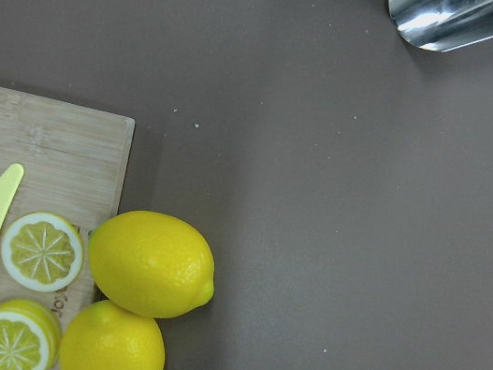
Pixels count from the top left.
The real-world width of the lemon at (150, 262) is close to 8.1 cm.
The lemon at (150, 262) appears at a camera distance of 27.0 cm.
